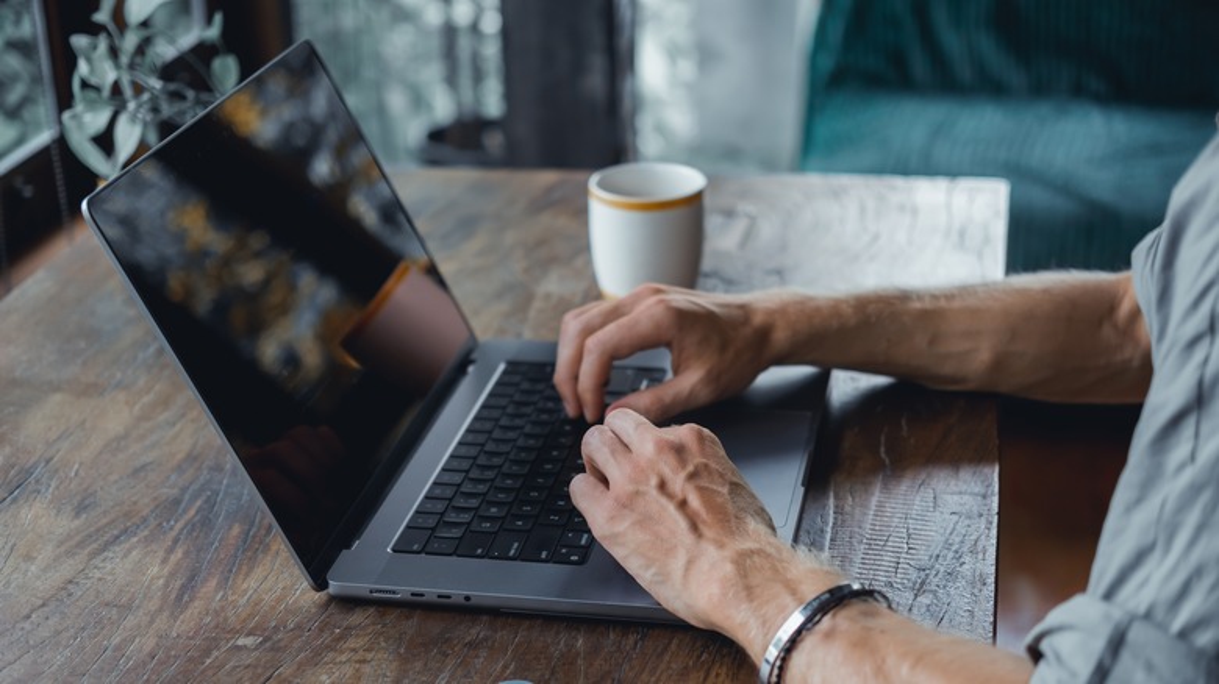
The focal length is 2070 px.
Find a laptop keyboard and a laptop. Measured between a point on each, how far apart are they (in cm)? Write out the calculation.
Laptop keyboard: at (514, 475), depth ~ 114.8 cm
Laptop: at (383, 367), depth ~ 120.8 cm
Difference in the image plane ~ 9.9 cm
Depth difference = 120.8 - 114.8 = 6.0 cm
Straight-line distance = sqrt(difference in the image plane**2 + depth difference**2) = sqrt(9.9**2 + 6.0**2) = 11.6 cm
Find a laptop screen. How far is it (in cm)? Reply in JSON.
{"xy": [288, 288], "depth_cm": 115.6}
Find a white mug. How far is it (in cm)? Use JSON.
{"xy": [646, 225], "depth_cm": 134.9}
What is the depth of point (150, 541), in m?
1.122
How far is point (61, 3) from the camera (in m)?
1.880
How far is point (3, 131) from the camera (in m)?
1.820
